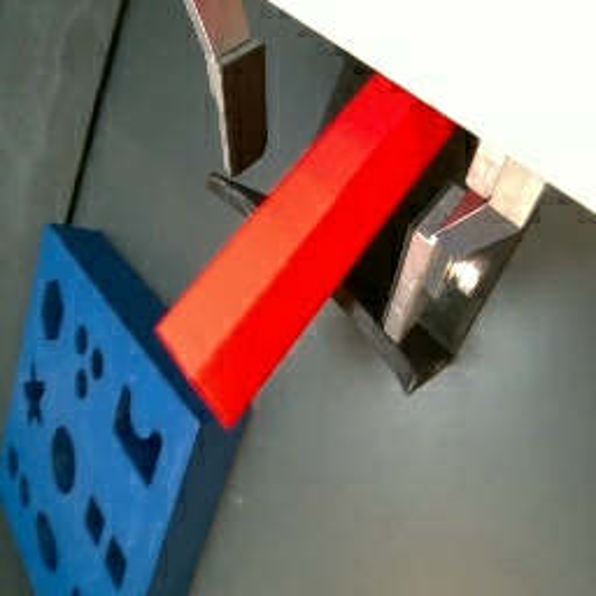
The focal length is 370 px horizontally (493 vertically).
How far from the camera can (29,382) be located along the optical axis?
351 mm

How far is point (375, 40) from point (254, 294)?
0.219 feet

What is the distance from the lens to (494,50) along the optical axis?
62mm

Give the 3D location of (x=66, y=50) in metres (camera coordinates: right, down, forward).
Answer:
(-0.214, -0.179, 0.343)

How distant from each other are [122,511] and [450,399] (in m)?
0.23

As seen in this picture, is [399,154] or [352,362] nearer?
[399,154]

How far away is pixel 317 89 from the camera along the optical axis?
23.1 cm

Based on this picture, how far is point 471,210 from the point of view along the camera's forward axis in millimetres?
95

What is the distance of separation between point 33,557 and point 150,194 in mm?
271

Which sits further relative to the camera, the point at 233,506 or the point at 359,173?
the point at 233,506

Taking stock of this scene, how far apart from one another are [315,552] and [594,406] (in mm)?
161

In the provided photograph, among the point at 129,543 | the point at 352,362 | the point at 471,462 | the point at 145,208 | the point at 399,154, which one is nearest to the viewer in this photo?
the point at 399,154

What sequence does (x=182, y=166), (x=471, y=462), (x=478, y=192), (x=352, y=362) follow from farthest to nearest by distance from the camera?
(x=182, y=166), (x=352, y=362), (x=471, y=462), (x=478, y=192)

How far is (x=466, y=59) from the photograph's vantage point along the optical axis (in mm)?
66

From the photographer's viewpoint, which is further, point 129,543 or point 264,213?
point 129,543

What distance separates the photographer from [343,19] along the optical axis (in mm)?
82

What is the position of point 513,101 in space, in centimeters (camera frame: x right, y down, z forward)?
(3.9, -2.6, 6.3)

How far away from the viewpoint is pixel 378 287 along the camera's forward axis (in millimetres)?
196

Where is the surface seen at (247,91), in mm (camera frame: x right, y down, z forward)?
(-16, -57, 131)

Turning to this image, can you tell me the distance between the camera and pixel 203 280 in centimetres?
12.7

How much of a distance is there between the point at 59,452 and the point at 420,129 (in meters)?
0.35

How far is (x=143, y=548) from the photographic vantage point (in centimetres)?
24.4

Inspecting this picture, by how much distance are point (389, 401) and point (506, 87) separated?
0.16 metres
